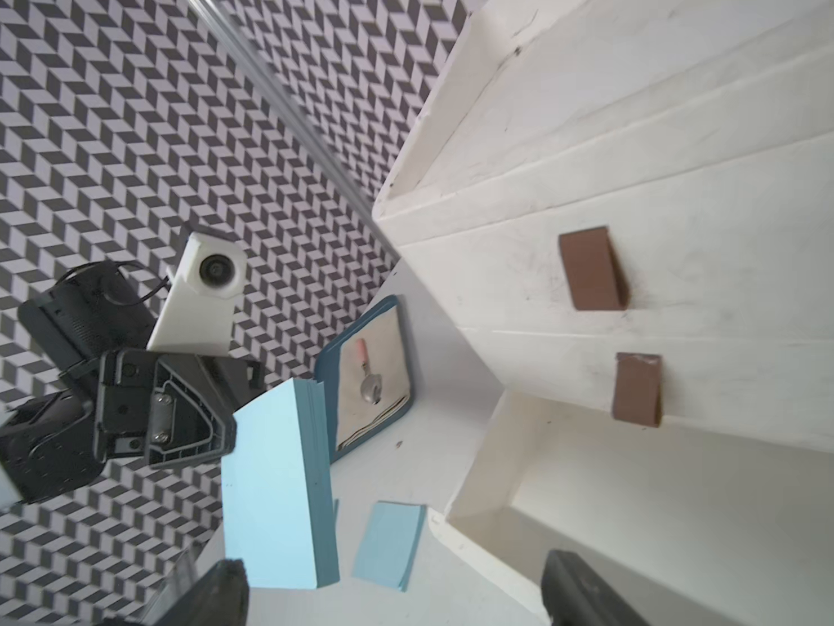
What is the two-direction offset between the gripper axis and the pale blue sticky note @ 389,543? right by 1.9 cm, then down by 25.1 cm
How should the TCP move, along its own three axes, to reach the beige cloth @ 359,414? left by 1.7 cm, then down by 22.8 cm, then forward by 38.6 cm
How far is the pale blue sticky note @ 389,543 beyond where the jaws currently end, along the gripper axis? around 20.5 cm
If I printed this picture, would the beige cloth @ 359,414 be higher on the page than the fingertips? yes
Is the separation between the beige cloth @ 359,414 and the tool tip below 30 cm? no
